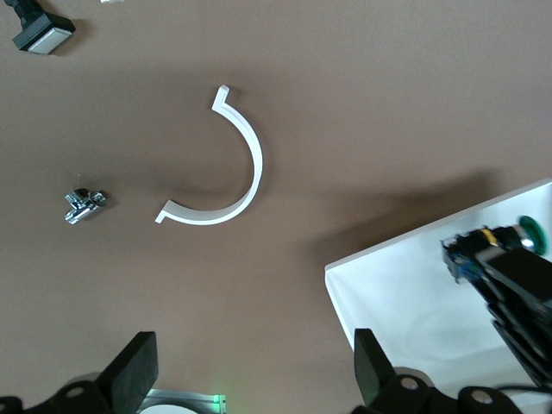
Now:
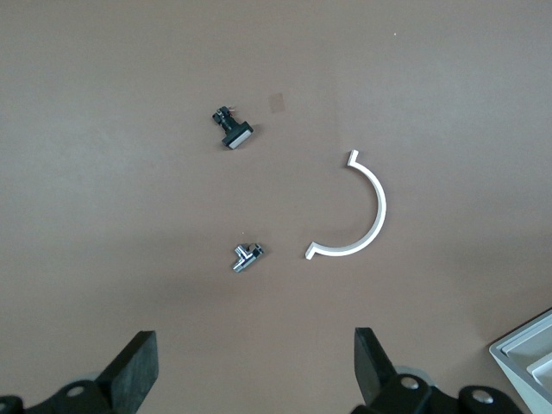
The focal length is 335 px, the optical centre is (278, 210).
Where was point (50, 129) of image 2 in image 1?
out of view
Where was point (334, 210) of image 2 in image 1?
[197, 165]
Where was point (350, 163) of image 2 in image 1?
[217, 106]
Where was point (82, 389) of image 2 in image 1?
on the gripper
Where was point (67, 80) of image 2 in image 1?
out of view
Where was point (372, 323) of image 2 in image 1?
[239, 296]
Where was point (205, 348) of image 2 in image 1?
[51, 294]
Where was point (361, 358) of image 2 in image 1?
on the gripper
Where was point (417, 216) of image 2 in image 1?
[306, 187]
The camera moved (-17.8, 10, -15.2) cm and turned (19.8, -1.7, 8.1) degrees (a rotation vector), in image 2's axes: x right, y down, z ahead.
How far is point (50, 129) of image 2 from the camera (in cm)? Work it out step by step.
Match in image 1: out of view, so can't triangulate
Estimated depth ≈ 56.0 cm
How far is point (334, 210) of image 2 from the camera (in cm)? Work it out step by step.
Match in image 1: (197, 165)
Lens distortion: small
With the camera's turn undone = (197, 165) rotated by (-19.8, 1.7, -8.1) degrees = (209, 293)
Parallax in x = 209 − 334 = -125 px
Pixels from centre = 209 − 278 = -69 px
Depth = (focal length × move right − pixels from centre × move ahead) / parallax = (335 × (-17.8) − (-69) × (-15.2)) / (-125) = (-5963 − 1048.8) / (-125) = -7011.8 / (-125) = 56.1 cm
